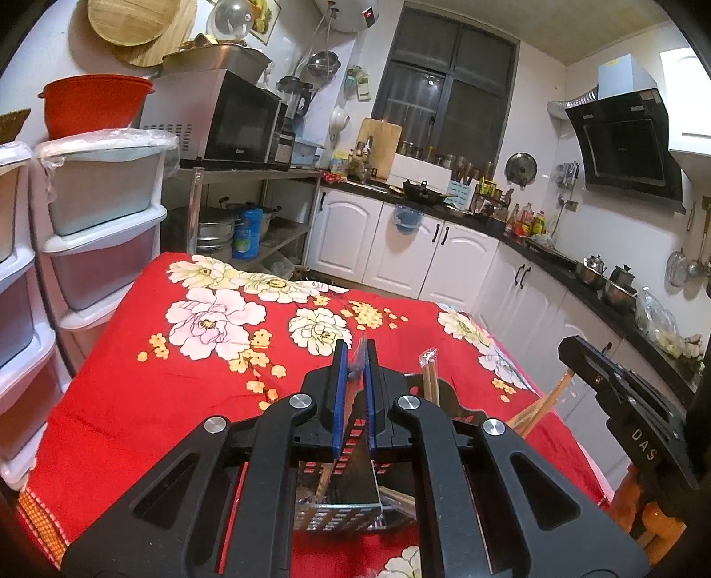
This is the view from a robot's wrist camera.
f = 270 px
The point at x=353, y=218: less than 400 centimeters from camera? Yes
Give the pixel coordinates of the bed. No bed visible
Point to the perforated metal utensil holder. x=337, y=511
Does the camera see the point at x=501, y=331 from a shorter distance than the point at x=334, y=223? Yes
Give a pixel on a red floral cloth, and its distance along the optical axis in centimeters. x=177, y=378, 28.0 centimeters
